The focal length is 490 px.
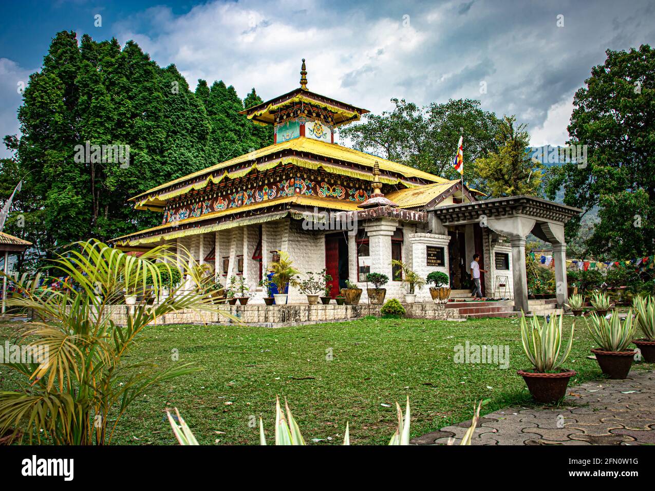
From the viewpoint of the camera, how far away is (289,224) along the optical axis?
19523mm

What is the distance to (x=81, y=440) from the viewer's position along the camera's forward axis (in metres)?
3.01

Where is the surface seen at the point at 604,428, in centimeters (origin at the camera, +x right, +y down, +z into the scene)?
(229, 151, 402)

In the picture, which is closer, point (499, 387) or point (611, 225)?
point (499, 387)

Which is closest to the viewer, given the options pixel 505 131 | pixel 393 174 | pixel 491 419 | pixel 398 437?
pixel 398 437

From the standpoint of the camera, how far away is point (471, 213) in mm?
17507

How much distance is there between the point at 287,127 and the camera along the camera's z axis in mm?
25041

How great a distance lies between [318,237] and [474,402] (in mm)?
15423

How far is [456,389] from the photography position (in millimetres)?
5797

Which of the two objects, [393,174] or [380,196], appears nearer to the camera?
[380,196]

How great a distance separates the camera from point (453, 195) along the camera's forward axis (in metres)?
20.0

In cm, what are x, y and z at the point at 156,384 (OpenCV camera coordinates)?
(-221, 181, 633)

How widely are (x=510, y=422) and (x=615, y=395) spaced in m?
1.83

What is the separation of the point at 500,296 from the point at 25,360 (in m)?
20.0

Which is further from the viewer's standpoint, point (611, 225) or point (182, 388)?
point (611, 225)

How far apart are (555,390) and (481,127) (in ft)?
124

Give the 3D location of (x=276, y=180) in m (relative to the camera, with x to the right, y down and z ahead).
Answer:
(-2.20, -2.82, 21.15)

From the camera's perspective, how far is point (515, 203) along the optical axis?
1600cm

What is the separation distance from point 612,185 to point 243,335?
1770cm

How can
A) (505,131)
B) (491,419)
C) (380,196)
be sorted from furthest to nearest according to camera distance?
(505,131) → (380,196) → (491,419)

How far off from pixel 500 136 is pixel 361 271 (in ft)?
50.1

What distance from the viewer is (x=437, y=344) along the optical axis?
9.43 m

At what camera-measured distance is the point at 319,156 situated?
20.3m
